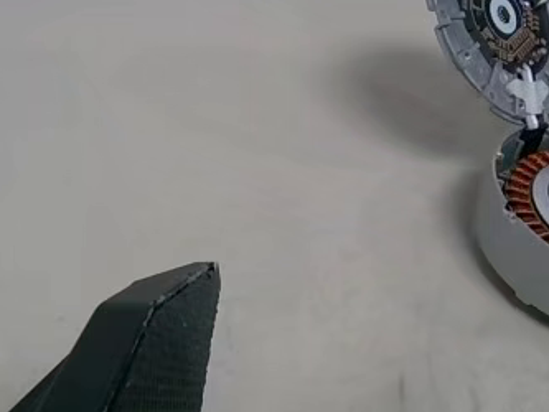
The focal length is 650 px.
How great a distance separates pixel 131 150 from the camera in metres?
0.203

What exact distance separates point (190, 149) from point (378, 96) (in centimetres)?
7.5

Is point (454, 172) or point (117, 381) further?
point (454, 172)

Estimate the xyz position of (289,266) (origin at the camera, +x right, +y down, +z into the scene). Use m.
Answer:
(0.004, 0.016, 0.174)

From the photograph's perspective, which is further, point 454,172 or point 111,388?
point 454,172

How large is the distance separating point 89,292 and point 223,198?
0.159 ft

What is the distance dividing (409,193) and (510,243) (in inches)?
1.70

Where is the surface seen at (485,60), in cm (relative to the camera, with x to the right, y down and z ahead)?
(6.3, -4.4, 18.9)

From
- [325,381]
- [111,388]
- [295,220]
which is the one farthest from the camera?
[295,220]

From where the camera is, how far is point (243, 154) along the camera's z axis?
8.20 inches

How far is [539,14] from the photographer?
20.8 centimetres

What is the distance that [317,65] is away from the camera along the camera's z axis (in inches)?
9.87

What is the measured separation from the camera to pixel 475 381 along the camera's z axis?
0.491ft

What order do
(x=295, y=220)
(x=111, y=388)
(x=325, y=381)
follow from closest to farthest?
(x=111, y=388) < (x=325, y=381) < (x=295, y=220)

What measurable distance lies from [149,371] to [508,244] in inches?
4.65

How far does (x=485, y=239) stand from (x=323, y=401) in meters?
0.066

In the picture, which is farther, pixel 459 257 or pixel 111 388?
pixel 459 257

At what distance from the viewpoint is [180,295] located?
8.6 centimetres

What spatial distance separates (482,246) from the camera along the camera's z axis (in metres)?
0.176

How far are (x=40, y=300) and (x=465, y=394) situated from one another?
0.102m

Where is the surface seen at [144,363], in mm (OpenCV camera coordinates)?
(-14, 17, 71)

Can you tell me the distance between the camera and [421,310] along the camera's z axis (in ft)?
0.543

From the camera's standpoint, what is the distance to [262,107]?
228 mm
